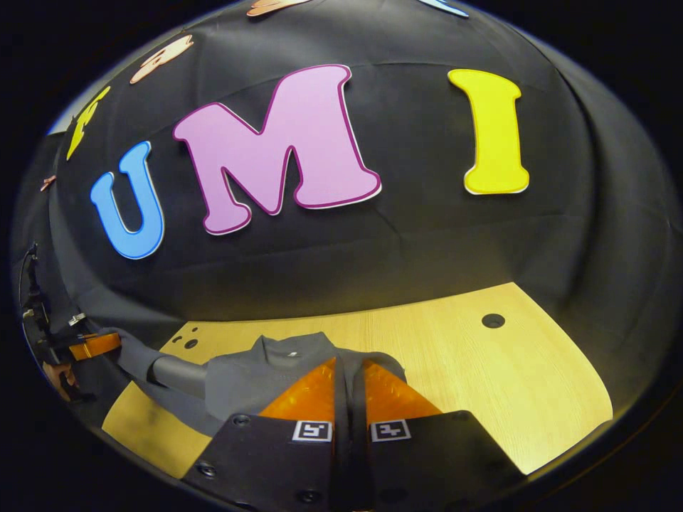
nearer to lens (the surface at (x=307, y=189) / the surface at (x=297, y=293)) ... the surface at (x=307, y=189)
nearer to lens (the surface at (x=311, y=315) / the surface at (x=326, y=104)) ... the surface at (x=326, y=104)
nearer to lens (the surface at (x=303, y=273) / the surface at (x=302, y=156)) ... the surface at (x=302, y=156)
